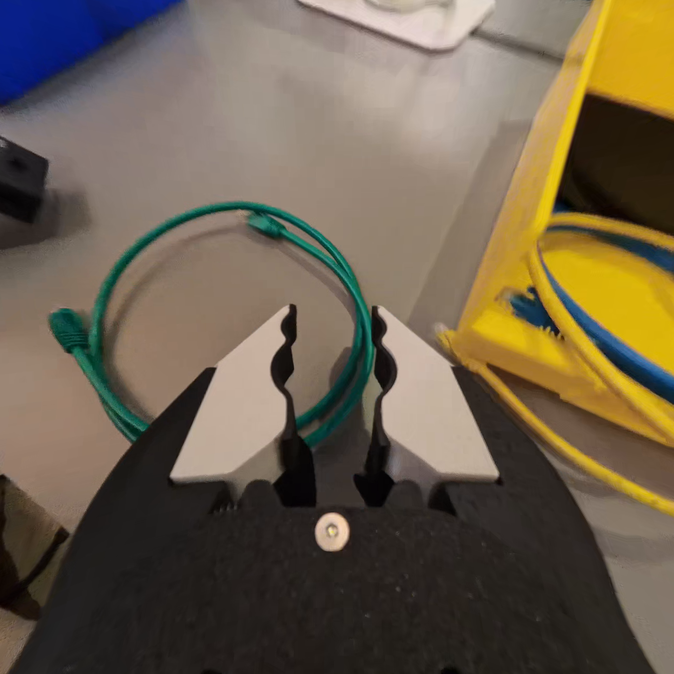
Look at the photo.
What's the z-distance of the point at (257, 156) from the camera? ~25 centimeters
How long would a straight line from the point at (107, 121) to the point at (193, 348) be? ~26 centimeters
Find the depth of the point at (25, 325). ~19 centimeters
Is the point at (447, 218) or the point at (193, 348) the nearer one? the point at (193, 348)
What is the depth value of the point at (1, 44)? ~25 centimeters
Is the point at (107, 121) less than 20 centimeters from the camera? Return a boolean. false
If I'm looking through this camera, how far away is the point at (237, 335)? ~19 centimeters
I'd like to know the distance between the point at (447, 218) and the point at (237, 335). ~19 centimeters
